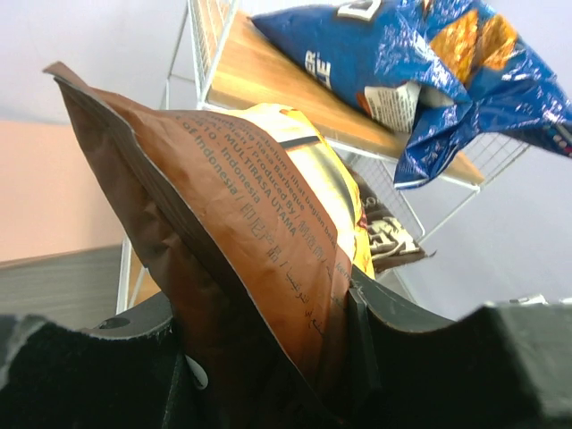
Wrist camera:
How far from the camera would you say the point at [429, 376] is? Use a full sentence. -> Along the camera's viewing axis, the point at [429, 376] is 4.6 centimetres out.
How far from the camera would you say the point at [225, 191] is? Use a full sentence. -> Along the camera's viewing axis, the point at [225, 191] is 7.5 centimetres out.
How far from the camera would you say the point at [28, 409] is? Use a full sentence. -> Along the camera's viewing axis, the point at [28, 409] is 3.0 centimetres out.
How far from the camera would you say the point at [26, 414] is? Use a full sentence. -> Along the camera's viewing axis, the point at [26, 414] is 2.9 centimetres out.
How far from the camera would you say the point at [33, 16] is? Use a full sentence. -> Along the camera's viewing axis, the point at [33, 16] is 54.6 centimetres out.
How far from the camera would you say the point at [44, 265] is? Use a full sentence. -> Along the camera's viewing axis, the point at [44, 265] is 50.7 centimetres out.
